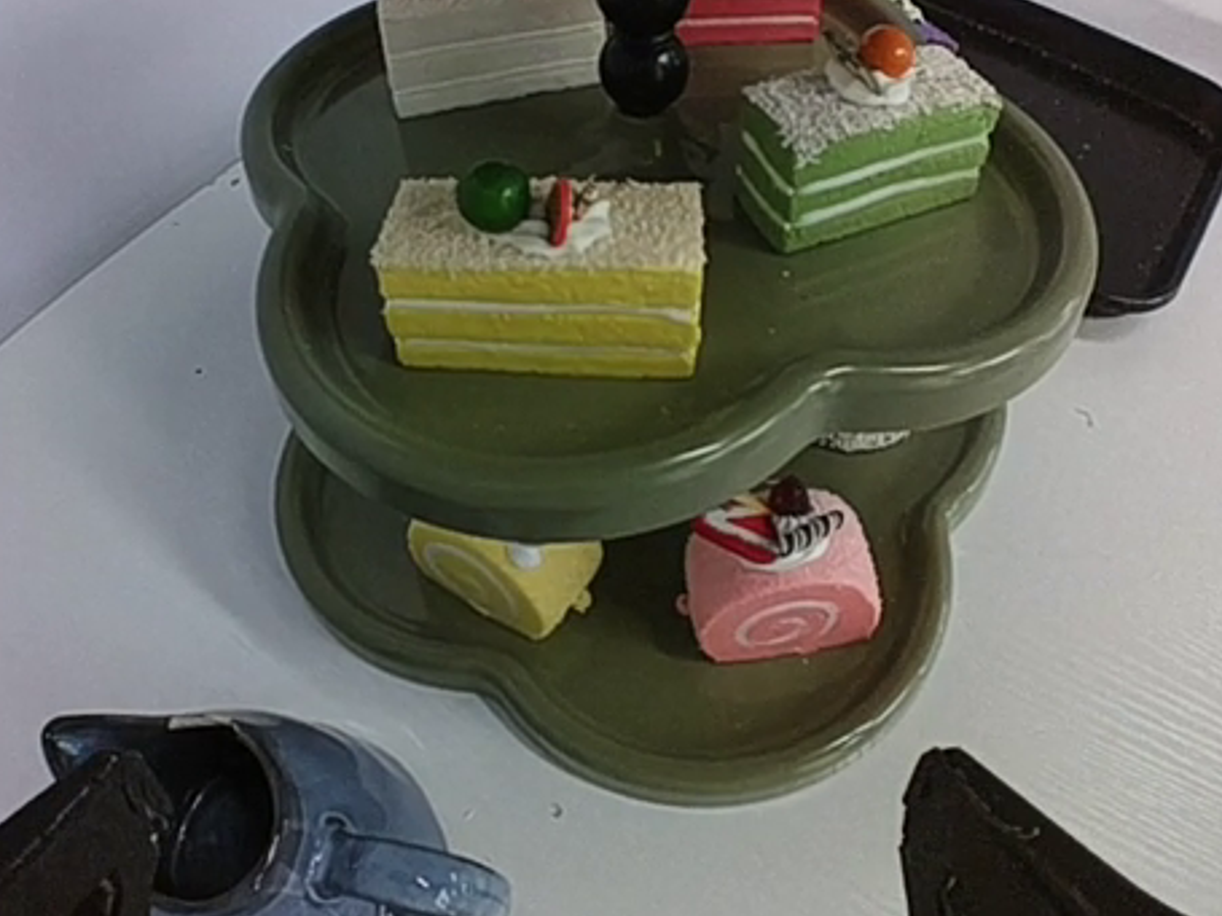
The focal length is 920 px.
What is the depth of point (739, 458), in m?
0.17
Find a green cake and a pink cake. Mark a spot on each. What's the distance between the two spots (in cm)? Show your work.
Green cake: at (839, 162), depth: about 19.7 cm
Pink cake: at (780, 584), depth: about 25.1 cm
Gap in the image plane: about 10.9 cm
Depth gap = 25.1 - 19.7 = 5.4 cm
Straight-line distance = sqrt(gap in the image plane^2 + depth gap^2) = sqrt(10.9^2 + 5.4^2) = 12.2 cm
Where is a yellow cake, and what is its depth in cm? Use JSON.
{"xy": [522, 586], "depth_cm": 26.6}
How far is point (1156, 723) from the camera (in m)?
0.24
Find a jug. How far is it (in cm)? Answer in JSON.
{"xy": [307, 879], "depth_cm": 18.5}
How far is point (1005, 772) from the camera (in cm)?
24.1
